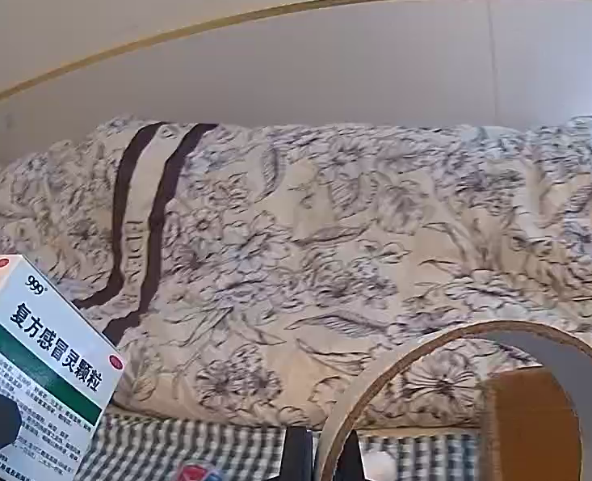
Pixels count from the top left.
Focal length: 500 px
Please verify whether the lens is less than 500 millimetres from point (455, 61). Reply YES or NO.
NO

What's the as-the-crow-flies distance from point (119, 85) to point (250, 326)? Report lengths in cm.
107.4 centimetres

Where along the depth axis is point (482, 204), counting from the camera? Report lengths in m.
0.712 metres

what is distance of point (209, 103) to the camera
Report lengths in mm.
1370 millimetres

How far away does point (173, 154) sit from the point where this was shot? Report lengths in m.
0.973 metres

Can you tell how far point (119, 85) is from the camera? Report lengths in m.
1.426 metres

